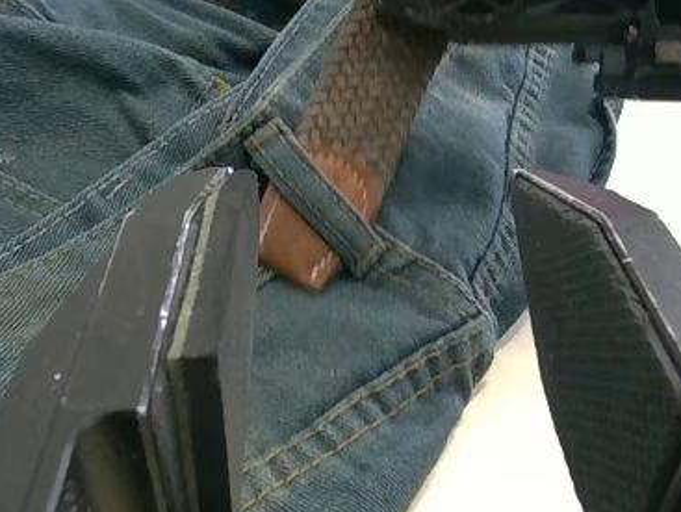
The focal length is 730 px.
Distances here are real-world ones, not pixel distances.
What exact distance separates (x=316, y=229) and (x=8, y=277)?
0.272 feet

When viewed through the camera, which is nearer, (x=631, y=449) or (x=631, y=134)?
(x=631, y=449)

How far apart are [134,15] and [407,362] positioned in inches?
6.74

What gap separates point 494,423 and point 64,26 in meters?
0.185

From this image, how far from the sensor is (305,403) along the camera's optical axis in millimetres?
190

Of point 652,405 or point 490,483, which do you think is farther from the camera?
point 490,483

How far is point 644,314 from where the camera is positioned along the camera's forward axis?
6.6 cm

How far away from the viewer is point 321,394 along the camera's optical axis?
0.632ft

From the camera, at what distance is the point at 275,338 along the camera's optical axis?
20.1 cm

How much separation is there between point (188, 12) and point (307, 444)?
187 mm

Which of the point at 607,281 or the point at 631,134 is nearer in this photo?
the point at 607,281

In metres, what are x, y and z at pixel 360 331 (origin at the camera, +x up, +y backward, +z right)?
(-0.020, -0.205, 0.005)

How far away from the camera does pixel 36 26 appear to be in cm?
22.7

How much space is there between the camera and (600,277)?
73mm

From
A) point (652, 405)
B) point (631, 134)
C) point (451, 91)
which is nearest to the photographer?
point (652, 405)

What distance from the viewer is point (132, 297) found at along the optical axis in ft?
0.215

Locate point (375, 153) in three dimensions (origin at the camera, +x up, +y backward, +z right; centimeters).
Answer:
(3.1, -22.1, 1.1)

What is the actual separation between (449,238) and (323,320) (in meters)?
0.051

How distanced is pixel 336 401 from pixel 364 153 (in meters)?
0.074

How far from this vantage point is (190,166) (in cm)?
22.7

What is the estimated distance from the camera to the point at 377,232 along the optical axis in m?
0.217

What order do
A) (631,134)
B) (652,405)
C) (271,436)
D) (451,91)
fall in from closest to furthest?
(652,405)
(271,436)
(451,91)
(631,134)

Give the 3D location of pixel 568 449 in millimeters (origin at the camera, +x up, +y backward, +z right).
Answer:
(-21, -82, 25)
